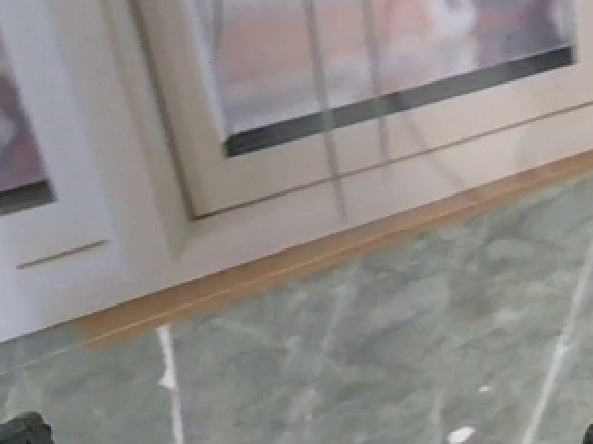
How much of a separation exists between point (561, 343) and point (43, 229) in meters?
0.156

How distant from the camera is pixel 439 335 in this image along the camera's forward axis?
9.73 inches

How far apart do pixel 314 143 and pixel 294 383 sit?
0.064 metres

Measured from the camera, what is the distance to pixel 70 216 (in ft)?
0.655

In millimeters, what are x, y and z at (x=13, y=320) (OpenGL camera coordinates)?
(-64, -23, -201)

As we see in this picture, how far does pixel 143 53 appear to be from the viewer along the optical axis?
7.76 inches

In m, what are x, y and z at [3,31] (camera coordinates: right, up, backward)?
(-0.059, 0.038, -0.186)

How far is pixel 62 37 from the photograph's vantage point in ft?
0.624

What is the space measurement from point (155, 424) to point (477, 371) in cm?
9.6

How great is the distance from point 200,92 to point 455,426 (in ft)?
0.408

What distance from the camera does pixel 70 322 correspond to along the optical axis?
0.208 metres

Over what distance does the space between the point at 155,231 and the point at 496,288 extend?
0.102 m

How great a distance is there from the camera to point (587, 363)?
10.63 inches

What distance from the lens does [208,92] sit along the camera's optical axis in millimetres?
204

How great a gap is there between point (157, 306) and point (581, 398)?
14.3 centimetres

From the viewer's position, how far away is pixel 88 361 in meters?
0.210

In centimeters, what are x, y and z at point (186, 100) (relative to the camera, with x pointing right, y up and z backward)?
(-2.4, 2.6, -20.3)

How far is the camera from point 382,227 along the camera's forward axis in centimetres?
22.9
